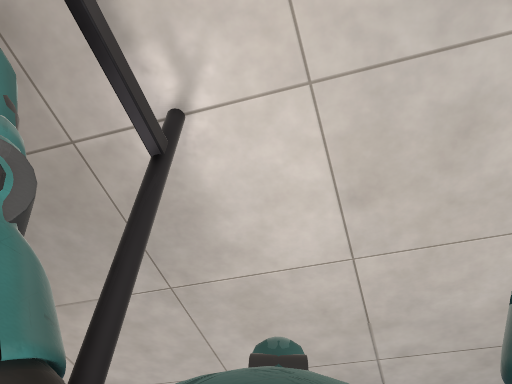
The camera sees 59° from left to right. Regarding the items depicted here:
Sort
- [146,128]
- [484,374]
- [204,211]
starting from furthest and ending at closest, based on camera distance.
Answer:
[484,374], [204,211], [146,128]

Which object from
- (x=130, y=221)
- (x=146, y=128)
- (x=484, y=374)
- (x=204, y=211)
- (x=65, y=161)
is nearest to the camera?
(x=130, y=221)

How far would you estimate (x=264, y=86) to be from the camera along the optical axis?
0.998m

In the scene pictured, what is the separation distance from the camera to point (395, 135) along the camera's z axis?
1066 mm

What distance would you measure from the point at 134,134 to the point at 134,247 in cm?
45.0

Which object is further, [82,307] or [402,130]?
[82,307]

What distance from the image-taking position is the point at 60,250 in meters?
1.389

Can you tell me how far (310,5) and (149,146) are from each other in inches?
16.51

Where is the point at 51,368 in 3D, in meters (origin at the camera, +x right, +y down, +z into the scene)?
(-0.029, 0.025, 0.064)

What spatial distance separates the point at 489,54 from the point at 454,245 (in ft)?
1.904

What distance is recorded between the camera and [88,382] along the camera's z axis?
0.553m

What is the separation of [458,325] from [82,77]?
141.1cm

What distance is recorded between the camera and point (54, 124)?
1.088 meters

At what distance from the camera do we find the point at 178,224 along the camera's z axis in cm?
129.3

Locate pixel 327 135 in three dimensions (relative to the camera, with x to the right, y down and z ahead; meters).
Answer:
(0.170, -0.134, 1.075)

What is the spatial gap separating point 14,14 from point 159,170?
17.44 inches

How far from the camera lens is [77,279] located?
148.0cm

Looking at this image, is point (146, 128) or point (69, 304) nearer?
point (146, 128)

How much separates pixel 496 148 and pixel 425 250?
0.374m

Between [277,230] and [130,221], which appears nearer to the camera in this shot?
[130,221]

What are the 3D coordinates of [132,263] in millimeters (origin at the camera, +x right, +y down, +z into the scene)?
(-191, 111, 700)

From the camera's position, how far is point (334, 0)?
87.3 centimetres

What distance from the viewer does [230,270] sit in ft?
4.648
